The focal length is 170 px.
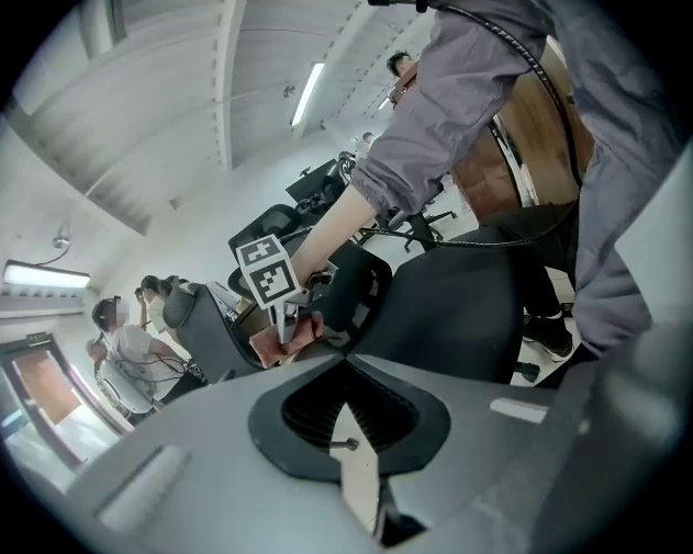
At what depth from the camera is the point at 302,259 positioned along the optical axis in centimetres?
28.3

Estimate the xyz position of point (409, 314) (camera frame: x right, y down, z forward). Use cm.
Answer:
(17.6, 10.5, 44.4)

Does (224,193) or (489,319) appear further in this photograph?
(224,193)

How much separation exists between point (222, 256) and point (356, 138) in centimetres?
378.2

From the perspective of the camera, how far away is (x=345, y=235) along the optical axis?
282mm

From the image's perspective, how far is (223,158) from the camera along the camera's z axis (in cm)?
207.5

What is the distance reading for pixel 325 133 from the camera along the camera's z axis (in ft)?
10.978

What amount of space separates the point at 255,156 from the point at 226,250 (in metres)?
1.985

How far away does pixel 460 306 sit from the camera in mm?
319

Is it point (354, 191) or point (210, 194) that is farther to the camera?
point (210, 194)

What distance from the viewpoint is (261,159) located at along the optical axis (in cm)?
263.3

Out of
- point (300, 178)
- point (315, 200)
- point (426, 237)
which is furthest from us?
point (300, 178)

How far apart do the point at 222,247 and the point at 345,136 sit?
3.638 m

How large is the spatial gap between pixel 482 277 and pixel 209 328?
3.544 ft

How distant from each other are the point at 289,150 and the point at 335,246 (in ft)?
12.729

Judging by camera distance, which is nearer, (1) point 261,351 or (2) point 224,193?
(1) point 261,351

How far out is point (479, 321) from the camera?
26.3 centimetres

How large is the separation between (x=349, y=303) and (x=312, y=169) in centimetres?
335.0

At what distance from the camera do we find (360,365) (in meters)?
0.091

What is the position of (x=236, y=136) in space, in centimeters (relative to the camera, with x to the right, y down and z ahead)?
(-179.0, -229.8, 190.9)

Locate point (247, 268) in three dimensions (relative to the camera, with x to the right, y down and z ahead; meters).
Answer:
(-0.127, -0.011, 0.194)

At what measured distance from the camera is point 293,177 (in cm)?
287.4

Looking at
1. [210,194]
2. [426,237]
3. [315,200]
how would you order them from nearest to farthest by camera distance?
[426,237], [315,200], [210,194]
